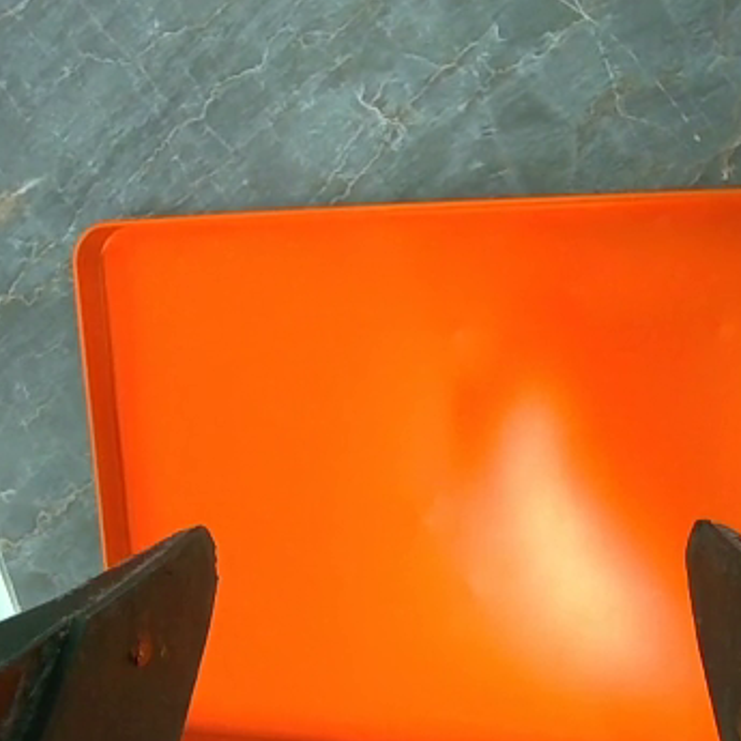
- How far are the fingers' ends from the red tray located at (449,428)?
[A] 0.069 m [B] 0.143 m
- [B]
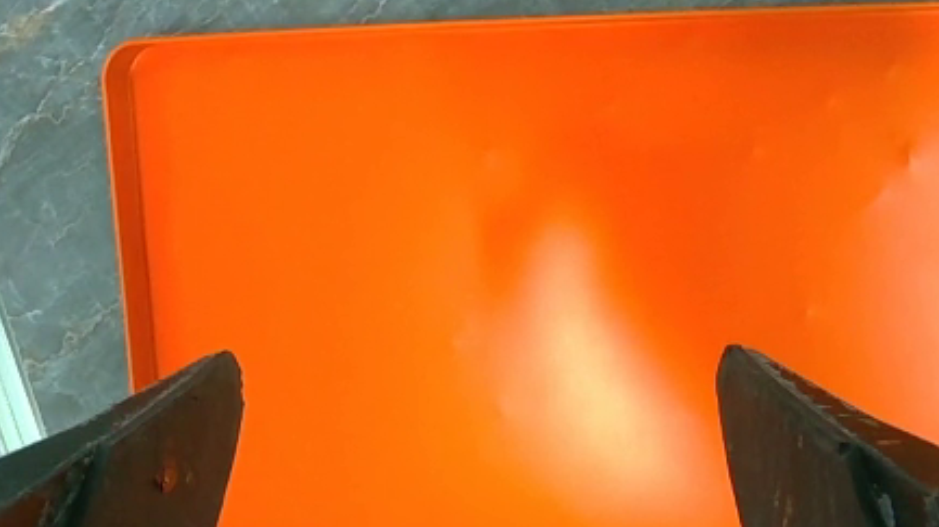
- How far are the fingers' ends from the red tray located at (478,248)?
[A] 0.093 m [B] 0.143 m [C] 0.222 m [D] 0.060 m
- [B]
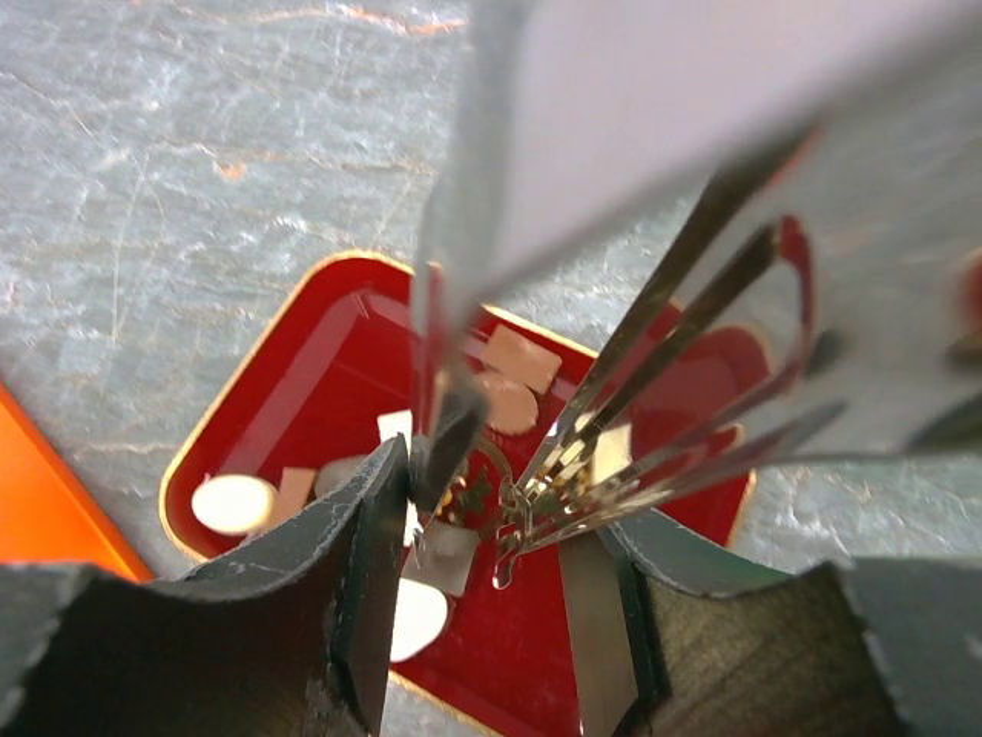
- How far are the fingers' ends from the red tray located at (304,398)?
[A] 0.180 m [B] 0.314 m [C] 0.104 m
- [A]
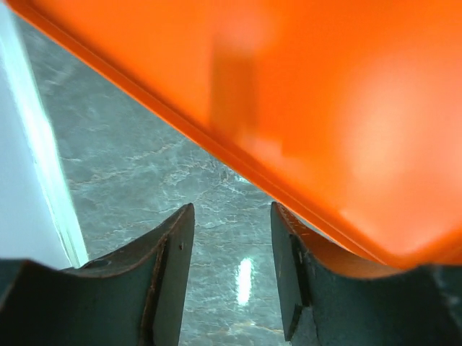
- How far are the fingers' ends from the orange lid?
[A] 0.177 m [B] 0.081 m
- [B]
